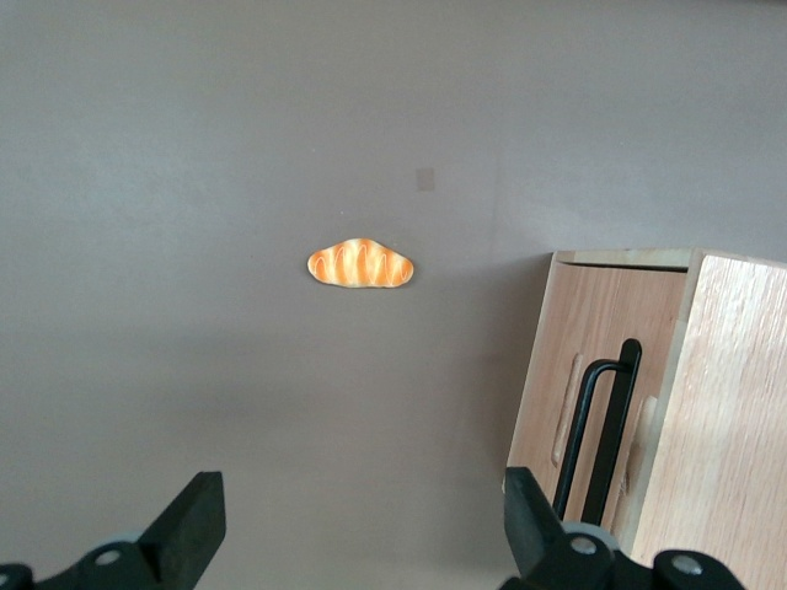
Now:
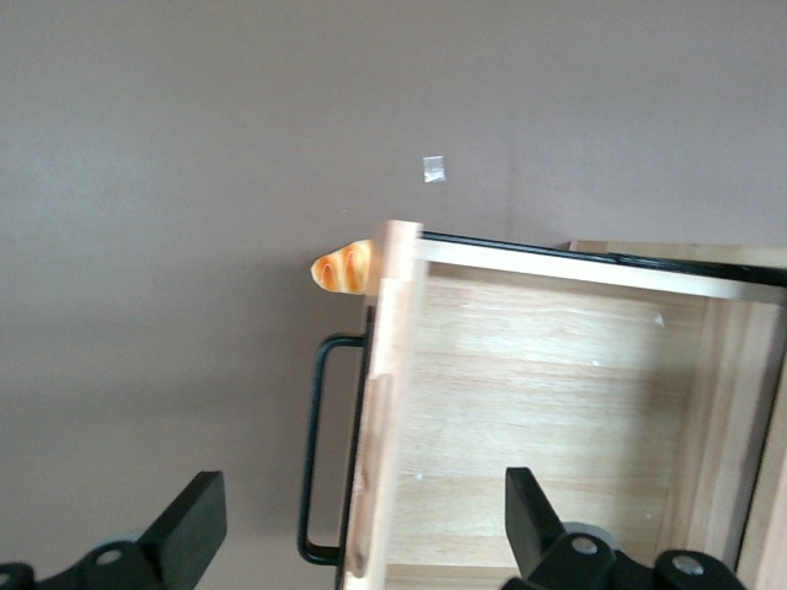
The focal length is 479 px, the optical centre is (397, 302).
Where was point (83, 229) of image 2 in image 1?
[125, 216]
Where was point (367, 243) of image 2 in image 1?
[357, 241]
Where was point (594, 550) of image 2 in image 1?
on the gripper
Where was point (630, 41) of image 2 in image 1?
[619, 67]
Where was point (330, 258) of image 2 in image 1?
[323, 253]
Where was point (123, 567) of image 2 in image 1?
on the gripper
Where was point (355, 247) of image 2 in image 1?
[347, 244]
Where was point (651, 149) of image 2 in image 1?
[638, 168]
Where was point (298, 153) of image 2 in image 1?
[305, 160]
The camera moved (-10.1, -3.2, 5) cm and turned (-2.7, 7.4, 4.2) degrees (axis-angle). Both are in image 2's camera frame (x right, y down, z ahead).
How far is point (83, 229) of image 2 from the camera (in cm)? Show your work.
Same point in image 1: (125, 216)
Lens distortion: small
Without the rotation = (125, 216) rotated by (2.7, -7.4, -4.2) degrees = (26, 208)
Parallax in x = 26 - 83 = -57 px
Pixels from centre = 26 - 397 = -371 px
Depth = (focal length * move right - pixels from centre * move ahead) / parallax = (479 * (-10.1) - (-371) * 5) / (-57) = (-4837.9 - (-1855)) / (-57) = -2982.9 / (-57) = 52.3 cm
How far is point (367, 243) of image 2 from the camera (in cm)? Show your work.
Same point in image 1: (357, 241)
Lens distortion: small
Without the rotation = (357, 241) rotated by (2.7, -7.4, -4.2) degrees = (288, 222)
Parallax in x = 288 - 367 = -79 px
Pixels from centre = 288 - 397 = -109 px
Depth = (focal length * move right - pixels from centre * move ahead) / parallax = (479 * (-10.1) - (-109) * 5) / (-79) = (-4837.9 - (-545)) / (-79) = -4292.9 / (-79) = 54.3 cm
